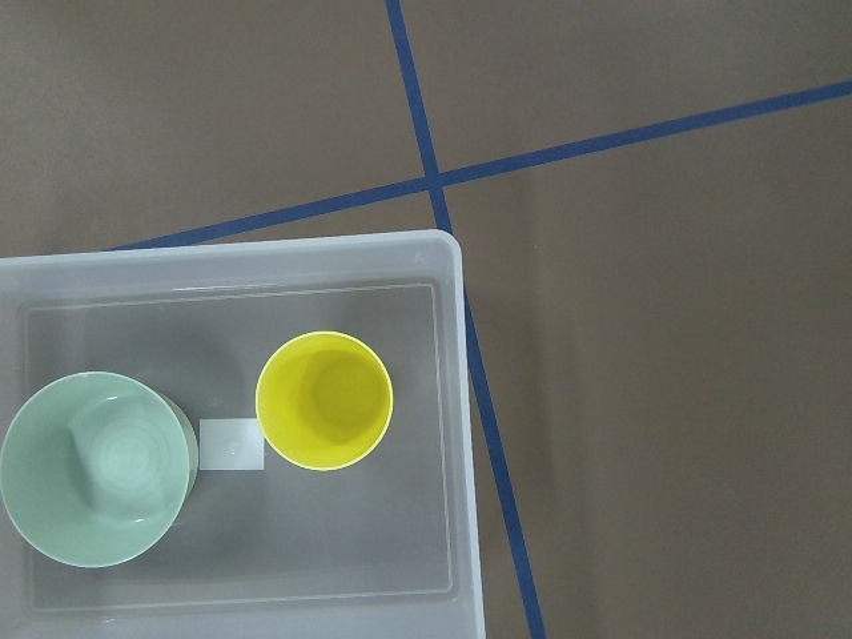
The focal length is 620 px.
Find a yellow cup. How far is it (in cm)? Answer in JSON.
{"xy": [324, 398], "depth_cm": 41.8}
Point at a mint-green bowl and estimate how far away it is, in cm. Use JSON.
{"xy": [99, 455], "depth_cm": 42.1}
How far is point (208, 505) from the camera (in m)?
0.421
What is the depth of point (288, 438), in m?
0.364
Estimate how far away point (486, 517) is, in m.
0.414
